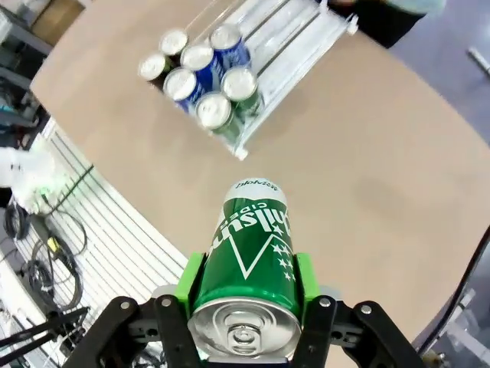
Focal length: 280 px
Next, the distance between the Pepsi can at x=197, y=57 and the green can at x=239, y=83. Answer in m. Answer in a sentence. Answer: Between the Pepsi can at x=197, y=57 and the green can at x=239, y=83, the distance is 0.080 m.
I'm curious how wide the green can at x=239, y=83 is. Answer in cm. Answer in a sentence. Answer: The real width of the green can at x=239, y=83 is roughly 4.6 cm.
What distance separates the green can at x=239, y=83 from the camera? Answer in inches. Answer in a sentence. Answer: The camera is separated from the green can at x=239, y=83 by 14.7 in.
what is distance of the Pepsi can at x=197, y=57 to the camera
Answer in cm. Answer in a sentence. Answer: Along the camera's viewing axis, the Pepsi can at x=197, y=57 is 38.1 cm out.
